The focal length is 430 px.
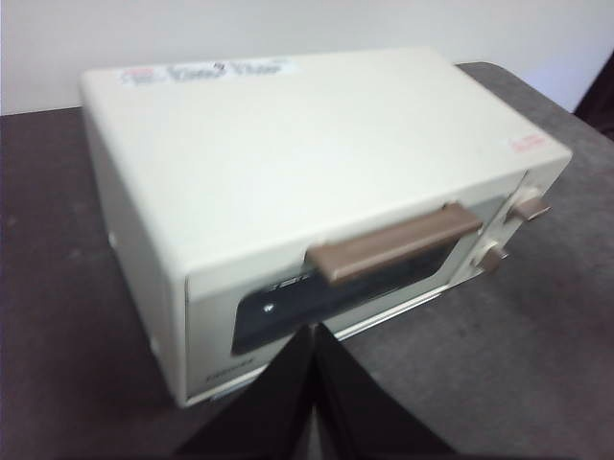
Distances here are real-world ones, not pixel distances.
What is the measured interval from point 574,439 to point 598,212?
425 mm

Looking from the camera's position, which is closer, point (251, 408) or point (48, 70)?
point (251, 408)

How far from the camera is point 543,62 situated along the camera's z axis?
1.246 m

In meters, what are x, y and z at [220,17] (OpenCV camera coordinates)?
(-0.139, -0.316, 0.648)

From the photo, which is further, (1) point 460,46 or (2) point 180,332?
(1) point 460,46

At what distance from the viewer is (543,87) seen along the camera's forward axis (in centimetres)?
133.8

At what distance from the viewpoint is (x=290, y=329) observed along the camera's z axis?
35.4cm

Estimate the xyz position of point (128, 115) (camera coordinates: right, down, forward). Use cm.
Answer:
(-12.7, -7.9, 29.8)

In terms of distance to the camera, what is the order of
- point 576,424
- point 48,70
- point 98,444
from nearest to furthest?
point 98,444 < point 576,424 < point 48,70

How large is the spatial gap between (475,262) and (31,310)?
0.442 metres

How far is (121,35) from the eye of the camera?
597mm

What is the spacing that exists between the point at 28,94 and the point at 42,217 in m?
0.216

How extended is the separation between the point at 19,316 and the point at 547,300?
579 mm

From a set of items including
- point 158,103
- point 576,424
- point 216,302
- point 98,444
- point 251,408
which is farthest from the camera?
point 576,424

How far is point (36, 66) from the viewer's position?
0.571 metres

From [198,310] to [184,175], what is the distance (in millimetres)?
82

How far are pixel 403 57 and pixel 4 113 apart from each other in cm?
52.9

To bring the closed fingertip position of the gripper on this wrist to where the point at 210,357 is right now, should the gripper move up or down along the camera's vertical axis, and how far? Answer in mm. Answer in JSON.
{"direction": "down", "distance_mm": 63}

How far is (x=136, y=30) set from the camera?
602 mm

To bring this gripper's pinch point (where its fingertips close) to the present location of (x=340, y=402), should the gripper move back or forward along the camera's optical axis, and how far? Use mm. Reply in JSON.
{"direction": "back", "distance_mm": 45}

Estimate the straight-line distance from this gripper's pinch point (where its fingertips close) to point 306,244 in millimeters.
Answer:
142

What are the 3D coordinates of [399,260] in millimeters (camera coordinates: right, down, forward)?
(56, 19, 284)

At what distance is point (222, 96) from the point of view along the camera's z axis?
339 mm

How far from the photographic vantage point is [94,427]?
349 millimetres

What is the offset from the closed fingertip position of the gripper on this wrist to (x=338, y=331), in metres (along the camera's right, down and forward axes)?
(0.022, 0.067, 0.295)

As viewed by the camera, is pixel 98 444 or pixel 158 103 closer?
pixel 158 103

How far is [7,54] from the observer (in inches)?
21.30
